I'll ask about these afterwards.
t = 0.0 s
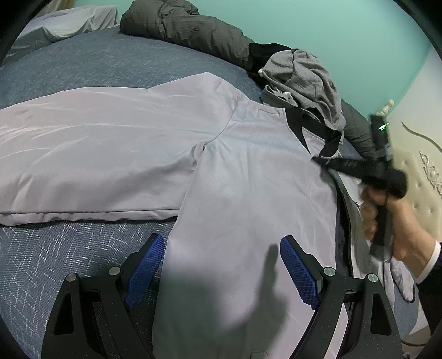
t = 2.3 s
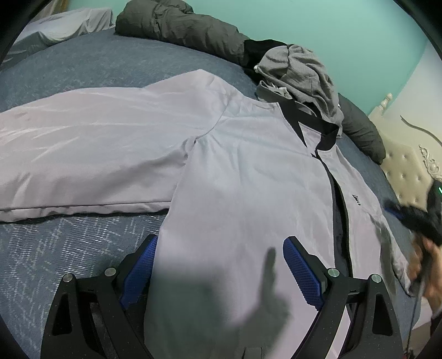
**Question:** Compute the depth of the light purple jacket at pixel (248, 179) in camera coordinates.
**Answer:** 14.8 cm

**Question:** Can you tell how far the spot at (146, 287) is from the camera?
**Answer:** 8.6 cm

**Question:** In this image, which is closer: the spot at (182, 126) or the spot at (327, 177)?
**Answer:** The spot at (182, 126)

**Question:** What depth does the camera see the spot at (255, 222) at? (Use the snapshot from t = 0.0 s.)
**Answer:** 12.6 cm

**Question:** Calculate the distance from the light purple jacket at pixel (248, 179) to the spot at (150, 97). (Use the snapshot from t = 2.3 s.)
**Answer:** 14.7 cm

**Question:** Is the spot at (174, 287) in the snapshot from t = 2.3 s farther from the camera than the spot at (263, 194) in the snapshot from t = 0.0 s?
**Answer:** No

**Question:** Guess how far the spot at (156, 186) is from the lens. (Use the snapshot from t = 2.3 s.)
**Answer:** 11.5 cm

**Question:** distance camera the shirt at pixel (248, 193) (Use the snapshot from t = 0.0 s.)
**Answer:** 13.8 cm

